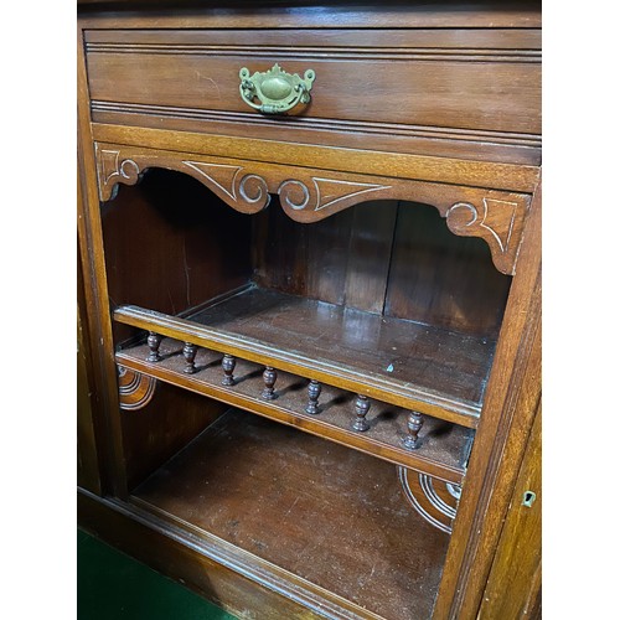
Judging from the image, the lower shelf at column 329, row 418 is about 48 centimetres long.
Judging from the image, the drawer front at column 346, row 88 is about 49 centimetres long.
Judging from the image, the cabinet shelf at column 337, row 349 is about 57 centimetres long.
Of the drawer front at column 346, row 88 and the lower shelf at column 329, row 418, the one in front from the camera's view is the drawer front.
